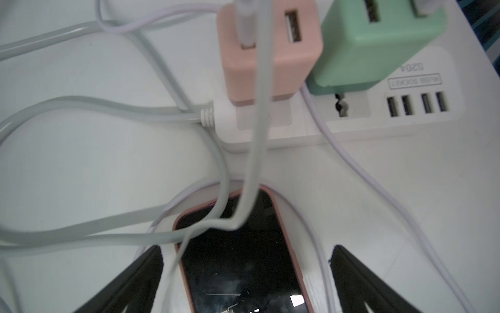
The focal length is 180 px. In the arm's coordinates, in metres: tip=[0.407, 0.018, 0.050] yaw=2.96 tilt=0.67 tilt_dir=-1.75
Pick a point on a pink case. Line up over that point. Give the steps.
Pink case: pixel (243, 268)
Going straight down, the gripper lands at: (247, 242)
Error right in the image ≈ -0.002 m
Error up in the image ≈ -0.016 m
Image right, in the arm's axes = (cos(yaw), sin(yaw)) = (cos(2.96), sin(2.96)) = (-0.984, 0.181)
Image up, in the arm's axes = (-sin(yaw), cos(yaw)) = (-0.181, -0.984)
Move = error right · image right + error up · image up = -0.002 · (-0.984, 0.181) + (-0.016) · (-0.181, -0.984) = (0.005, 0.015) m
Goal = tip + move = (0.407, 0.018) + (0.005, 0.015) = (0.412, 0.033) m
Distance to move = √(0.005² + 0.015²) = 0.016 m
Lined up before the move (within 0.02 m)? 0.016 < 0.02, so yes
